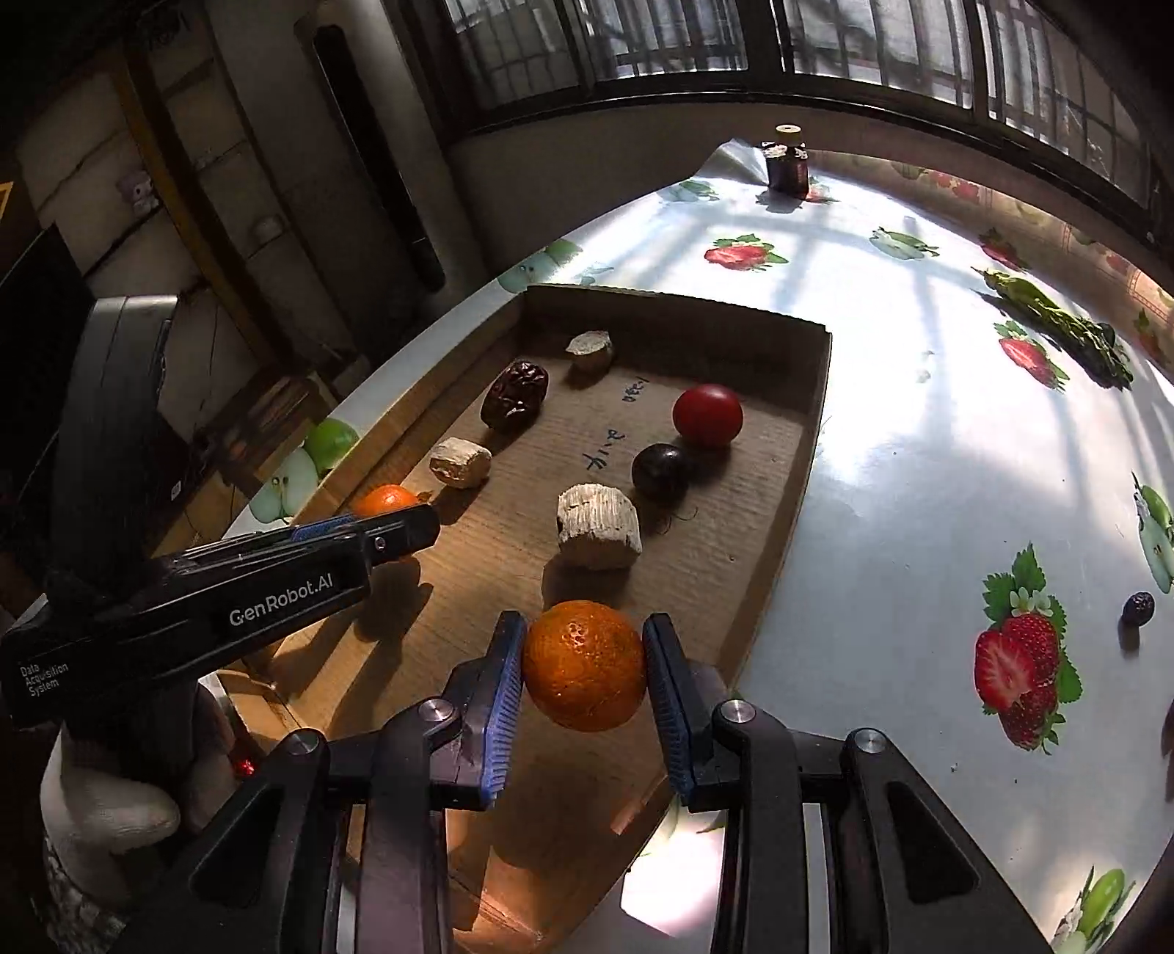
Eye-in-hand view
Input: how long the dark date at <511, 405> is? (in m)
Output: 0.042
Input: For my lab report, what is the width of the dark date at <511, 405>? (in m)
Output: 0.029
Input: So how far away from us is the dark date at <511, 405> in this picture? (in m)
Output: 0.231
